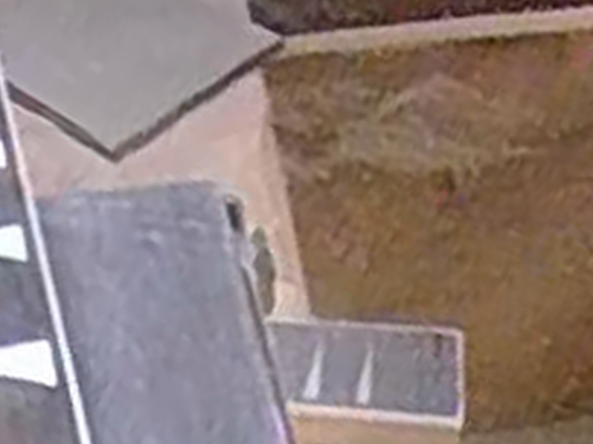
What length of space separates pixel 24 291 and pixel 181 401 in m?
0.053

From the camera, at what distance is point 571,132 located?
4.207 ft

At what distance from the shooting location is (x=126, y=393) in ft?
1.540

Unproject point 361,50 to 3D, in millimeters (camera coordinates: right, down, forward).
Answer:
(45, -117, 1143)

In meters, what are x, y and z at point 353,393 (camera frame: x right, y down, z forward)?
(0.026, 0.080, 0.791)

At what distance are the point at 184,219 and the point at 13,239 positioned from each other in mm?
64

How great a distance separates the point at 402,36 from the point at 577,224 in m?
0.334

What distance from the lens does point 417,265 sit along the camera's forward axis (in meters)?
1.381

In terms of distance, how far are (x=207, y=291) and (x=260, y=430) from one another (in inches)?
2.36

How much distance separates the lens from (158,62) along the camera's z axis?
3.513 ft

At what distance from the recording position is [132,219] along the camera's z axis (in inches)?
20.67

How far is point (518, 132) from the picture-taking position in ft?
4.131

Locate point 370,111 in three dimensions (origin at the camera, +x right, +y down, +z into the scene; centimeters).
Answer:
(5.2, -7.8, 118.6)

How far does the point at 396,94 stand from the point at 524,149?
0.494 feet

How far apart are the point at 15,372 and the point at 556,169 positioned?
0.936 m

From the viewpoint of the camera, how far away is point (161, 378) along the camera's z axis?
0.473 m

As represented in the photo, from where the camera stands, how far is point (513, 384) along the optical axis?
1618 mm

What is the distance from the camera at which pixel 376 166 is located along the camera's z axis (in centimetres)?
123.9
